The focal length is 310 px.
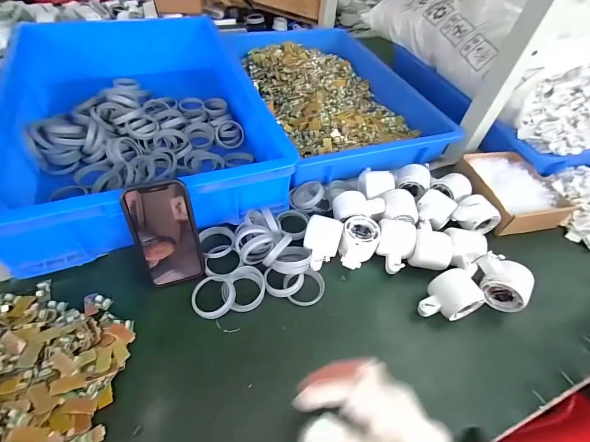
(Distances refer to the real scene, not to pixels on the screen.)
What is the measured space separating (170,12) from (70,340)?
1.10 m

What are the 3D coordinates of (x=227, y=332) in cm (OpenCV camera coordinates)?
(-8.8, 14.7, 41.1)

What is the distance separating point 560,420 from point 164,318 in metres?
0.97

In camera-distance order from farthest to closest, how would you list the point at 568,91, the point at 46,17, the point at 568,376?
the point at 46,17 > the point at 568,91 > the point at 568,376

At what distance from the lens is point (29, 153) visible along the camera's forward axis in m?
0.55

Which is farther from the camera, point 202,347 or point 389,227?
point 389,227

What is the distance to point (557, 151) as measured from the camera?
595mm

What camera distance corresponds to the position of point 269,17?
3.945 ft

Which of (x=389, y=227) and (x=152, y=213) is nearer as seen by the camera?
(x=152, y=213)

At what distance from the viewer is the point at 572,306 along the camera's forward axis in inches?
19.54

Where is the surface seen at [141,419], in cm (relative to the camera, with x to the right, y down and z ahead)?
(-16.6, 21.5, 33.9)

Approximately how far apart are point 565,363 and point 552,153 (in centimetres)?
39.2

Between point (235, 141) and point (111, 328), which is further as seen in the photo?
point (235, 141)

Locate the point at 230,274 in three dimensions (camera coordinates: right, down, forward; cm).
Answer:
(-9.4, 7.7, 45.2)

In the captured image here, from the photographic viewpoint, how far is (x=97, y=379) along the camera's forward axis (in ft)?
1.16

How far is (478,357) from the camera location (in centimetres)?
44.5

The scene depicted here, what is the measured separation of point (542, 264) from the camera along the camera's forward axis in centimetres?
55.2

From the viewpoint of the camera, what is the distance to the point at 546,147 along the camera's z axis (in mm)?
602

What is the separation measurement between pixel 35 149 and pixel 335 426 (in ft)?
2.17

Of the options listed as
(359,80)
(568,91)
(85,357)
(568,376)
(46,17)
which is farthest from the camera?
(46,17)

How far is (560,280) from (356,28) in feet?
3.79

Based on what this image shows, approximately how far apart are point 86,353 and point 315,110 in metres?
0.60

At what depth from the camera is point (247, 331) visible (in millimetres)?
412
